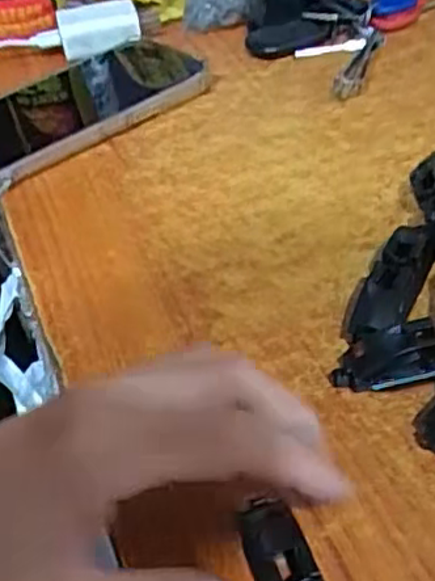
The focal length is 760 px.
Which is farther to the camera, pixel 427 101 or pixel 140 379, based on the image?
pixel 427 101

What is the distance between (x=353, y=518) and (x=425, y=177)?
174 mm

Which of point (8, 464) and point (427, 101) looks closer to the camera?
point (8, 464)

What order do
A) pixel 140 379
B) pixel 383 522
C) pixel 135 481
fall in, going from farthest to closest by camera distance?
pixel 383 522 → pixel 140 379 → pixel 135 481

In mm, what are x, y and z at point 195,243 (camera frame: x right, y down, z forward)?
(-10, -22, 364)

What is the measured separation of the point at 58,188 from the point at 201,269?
0.388 ft

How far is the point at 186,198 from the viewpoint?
393 millimetres

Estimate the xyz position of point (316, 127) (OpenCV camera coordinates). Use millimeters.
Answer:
(55, -89, 430)

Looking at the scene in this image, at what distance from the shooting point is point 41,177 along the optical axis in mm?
430

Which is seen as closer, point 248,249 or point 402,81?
point 248,249

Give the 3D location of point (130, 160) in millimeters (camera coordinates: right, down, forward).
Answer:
(-47, -70, 429)

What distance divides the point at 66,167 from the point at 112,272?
10.1cm

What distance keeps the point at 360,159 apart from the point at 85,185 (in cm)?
14.7

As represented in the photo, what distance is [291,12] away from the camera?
0.52 metres

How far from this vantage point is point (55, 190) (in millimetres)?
424

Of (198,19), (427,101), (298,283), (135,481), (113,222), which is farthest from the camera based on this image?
(198,19)

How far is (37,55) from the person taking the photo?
55.1cm

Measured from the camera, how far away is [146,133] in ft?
1.47

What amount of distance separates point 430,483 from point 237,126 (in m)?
0.26

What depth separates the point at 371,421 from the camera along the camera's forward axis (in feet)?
0.88

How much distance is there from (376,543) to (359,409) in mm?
57

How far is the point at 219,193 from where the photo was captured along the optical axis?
1.287 feet

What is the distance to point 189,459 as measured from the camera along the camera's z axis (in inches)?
7.45
